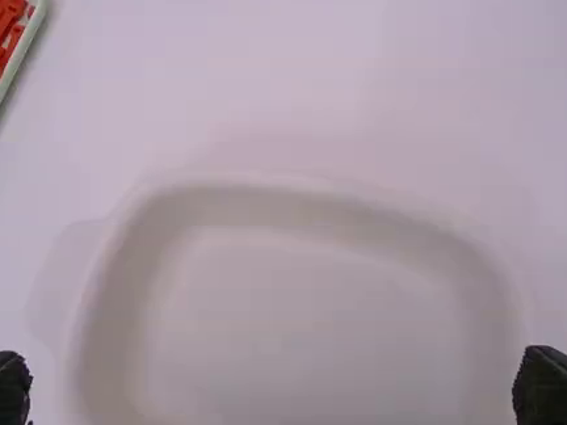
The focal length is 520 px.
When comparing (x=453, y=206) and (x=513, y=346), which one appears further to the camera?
(x=453, y=206)

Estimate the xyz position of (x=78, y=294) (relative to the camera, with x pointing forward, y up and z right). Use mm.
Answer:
(231, -37, -92)

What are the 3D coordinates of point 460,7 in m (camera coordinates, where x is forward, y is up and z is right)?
(0.316, 0.128, 0.110)

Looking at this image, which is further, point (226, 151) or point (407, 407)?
point (226, 151)

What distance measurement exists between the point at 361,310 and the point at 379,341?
17 mm

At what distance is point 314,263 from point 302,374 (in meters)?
0.054

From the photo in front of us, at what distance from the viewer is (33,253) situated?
0.285m

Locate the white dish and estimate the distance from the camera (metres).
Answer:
(297, 316), 0.256 metres

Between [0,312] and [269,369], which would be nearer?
[269,369]

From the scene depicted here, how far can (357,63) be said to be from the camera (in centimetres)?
30.8

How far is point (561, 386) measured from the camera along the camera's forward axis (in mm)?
83

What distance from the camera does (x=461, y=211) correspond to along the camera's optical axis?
269 mm

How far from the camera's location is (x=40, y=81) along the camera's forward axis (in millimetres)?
328

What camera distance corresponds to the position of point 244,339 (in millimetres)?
254

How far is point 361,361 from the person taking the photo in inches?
9.64

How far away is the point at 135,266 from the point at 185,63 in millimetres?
139

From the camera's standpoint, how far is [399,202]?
23.6 cm

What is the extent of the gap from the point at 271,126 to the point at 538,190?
14.8 cm
